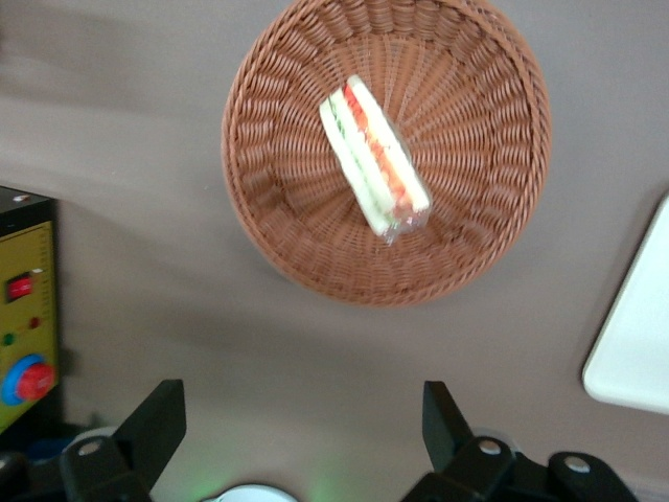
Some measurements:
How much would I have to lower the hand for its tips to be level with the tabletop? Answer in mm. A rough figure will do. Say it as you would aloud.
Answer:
two hundred ninety-three millimetres
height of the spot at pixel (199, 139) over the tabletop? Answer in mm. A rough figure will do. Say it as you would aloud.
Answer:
zero millimetres
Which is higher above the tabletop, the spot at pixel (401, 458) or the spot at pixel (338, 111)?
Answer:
the spot at pixel (338, 111)
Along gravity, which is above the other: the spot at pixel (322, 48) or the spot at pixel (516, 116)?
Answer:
the spot at pixel (516, 116)
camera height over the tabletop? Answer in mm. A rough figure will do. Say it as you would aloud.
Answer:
four hundred twenty-eight millimetres
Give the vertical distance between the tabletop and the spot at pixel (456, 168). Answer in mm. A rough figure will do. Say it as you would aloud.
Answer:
eighteen millimetres
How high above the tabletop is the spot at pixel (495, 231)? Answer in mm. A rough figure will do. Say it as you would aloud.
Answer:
fifty millimetres
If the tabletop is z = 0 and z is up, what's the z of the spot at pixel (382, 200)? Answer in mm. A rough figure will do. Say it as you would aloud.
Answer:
one hundred twenty-three millimetres
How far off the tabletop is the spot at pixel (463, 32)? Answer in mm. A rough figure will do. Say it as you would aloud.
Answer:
forty-two millimetres
